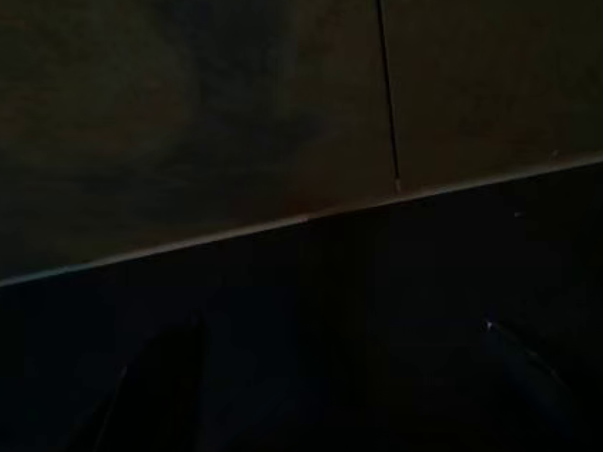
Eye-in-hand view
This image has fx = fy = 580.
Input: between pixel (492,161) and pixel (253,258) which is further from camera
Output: pixel (253,258)
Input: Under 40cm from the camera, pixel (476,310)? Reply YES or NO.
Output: NO
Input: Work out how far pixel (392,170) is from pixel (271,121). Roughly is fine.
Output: approximately 20cm
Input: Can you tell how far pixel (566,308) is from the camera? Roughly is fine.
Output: approximately 67cm
